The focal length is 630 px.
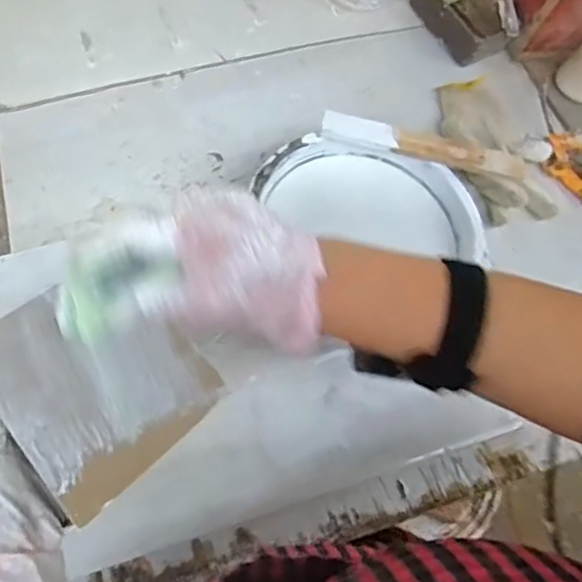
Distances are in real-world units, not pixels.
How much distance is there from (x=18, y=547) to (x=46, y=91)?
20.87 inches

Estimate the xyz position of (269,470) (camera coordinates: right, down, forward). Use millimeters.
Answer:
(-22, 153, 594)

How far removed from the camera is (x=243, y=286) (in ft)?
1.094

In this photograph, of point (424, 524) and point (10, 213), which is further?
point (424, 524)

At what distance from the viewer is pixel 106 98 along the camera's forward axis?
2.325ft

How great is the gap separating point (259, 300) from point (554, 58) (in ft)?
2.134

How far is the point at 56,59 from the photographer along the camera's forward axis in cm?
70.5

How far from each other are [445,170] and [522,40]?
0.288m

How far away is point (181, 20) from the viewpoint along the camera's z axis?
0.751 metres

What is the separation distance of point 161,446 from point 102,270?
10.3cm

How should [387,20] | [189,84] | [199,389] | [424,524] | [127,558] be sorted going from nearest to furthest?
[199,389] < [127,558] < [189,84] < [387,20] < [424,524]

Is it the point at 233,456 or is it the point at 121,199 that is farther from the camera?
the point at 121,199

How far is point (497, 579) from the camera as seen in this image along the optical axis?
11.42 inches

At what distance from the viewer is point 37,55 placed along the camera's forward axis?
0.702 m

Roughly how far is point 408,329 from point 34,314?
205 mm

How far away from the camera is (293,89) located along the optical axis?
73.9 cm

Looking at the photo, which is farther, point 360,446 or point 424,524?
point 424,524

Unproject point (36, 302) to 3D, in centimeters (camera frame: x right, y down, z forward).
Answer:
(-14.2, 0.6, 34.3)

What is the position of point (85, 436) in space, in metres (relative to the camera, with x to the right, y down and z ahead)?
(-0.107, 0.074, 0.335)

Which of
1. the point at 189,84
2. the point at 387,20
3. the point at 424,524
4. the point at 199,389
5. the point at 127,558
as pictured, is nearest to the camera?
the point at 199,389

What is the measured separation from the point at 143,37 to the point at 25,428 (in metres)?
0.566

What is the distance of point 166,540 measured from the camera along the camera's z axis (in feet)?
1.866

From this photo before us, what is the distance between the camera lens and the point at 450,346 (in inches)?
13.97
